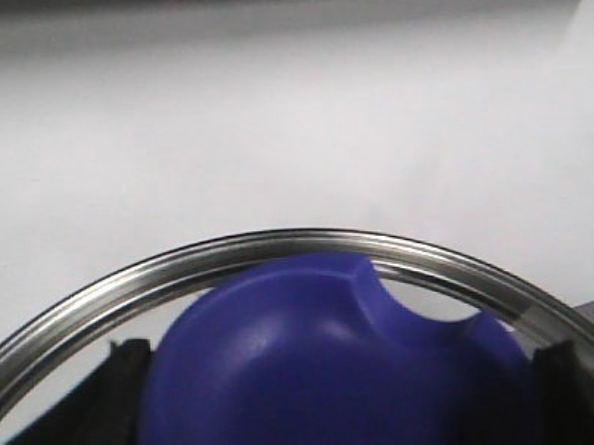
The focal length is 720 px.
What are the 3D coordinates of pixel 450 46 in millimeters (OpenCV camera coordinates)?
(92, -106, 428)

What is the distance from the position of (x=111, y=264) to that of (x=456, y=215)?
0.742 feet

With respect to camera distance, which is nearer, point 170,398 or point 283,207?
point 170,398

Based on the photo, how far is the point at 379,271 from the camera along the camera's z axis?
199 mm

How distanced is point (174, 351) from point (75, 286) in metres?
0.30

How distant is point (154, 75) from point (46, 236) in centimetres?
9.7

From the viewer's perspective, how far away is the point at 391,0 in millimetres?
399

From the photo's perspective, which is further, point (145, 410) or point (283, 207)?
point (283, 207)

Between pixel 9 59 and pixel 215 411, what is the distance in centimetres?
26.9

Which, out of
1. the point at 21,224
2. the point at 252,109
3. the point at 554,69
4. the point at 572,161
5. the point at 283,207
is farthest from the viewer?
the point at 572,161

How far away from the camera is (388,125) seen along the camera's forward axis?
17.11 inches

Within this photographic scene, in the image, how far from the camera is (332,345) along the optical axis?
12.2 centimetres

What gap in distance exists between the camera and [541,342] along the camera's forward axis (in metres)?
0.18

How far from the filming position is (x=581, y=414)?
0.327ft

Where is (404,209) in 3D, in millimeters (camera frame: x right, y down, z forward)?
(70, -8, 468)

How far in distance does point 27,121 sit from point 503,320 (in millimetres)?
252

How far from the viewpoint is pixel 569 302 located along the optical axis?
581 millimetres

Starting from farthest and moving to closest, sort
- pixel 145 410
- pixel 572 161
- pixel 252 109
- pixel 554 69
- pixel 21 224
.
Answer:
pixel 572 161 > pixel 554 69 > pixel 252 109 > pixel 21 224 > pixel 145 410

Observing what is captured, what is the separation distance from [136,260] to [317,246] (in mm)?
223

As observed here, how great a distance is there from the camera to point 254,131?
40.0cm

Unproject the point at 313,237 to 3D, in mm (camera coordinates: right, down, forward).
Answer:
(5, 4, 204)

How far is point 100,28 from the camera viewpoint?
344 millimetres

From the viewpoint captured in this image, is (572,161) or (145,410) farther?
(572,161)
